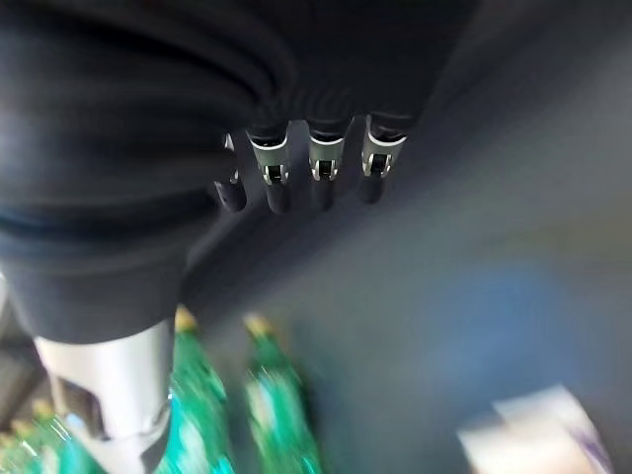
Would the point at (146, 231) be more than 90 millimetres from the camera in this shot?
no

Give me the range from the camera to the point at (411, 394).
around 328 millimetres

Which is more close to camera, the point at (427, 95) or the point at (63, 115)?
the point at (63, 115)

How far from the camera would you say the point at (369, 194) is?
around 151 millimetres

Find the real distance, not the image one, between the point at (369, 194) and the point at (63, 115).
around 126 millimetres

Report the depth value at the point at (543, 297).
around 275 millimetres

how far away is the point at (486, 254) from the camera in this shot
around 306 millimetres

